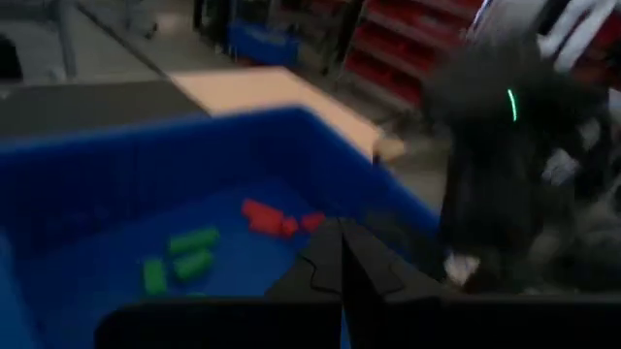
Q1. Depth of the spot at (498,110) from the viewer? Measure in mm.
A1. About 214 millimetres

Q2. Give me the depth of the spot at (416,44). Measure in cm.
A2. About 337.9 centimetres

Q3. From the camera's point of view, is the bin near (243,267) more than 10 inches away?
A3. Yes

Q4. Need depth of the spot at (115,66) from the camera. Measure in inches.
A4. About 108.9 inches

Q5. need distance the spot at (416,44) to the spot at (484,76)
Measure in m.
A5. About 3.589 metres

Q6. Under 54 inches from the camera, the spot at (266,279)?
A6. Yes

